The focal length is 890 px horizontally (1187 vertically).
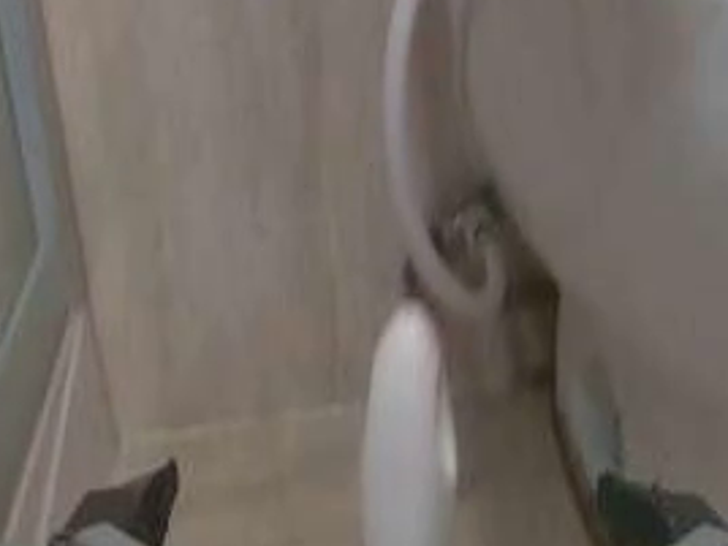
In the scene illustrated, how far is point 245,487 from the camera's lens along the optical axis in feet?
2.70

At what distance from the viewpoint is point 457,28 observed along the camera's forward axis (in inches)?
25.76

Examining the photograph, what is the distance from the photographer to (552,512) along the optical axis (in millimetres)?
803

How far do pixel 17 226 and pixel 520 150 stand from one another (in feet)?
1.38

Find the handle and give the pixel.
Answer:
[408,446]

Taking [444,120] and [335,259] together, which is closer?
[444,120]

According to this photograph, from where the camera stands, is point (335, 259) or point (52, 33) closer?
point (52, 33)

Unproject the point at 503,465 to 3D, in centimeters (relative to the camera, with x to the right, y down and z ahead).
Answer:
(12.8, 13.5, 83.3)

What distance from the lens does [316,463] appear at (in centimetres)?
83.9

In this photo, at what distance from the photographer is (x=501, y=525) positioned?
0.80 meters

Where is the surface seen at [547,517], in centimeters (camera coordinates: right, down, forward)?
(16.3, 16.5, 80.3)

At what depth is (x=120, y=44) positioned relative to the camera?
29.43 inches

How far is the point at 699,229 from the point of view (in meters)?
0.40

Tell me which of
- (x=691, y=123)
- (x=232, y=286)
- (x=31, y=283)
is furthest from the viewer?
(x=232, y=286)

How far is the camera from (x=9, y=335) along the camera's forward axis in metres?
0.72

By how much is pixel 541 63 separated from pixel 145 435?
20.07 inches

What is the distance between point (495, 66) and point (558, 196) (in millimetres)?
97

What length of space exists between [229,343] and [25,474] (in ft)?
0.69
